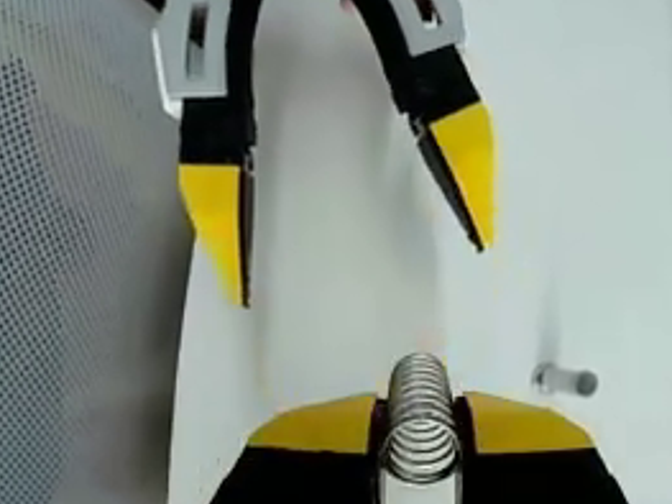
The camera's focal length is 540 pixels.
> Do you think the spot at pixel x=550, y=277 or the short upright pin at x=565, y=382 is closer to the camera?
Should be the short upright pin at x=565, y=382.
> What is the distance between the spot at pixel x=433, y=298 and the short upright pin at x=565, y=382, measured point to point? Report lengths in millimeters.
Looks like 85 millimeters.
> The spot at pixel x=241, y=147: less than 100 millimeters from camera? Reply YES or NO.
NO
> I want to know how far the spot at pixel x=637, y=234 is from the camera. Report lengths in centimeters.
Approximately 27.2 centimeters.
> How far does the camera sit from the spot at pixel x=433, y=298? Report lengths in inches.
It's roughly 10.9 inches from the lens.
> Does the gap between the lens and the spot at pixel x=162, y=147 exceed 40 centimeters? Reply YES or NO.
NO
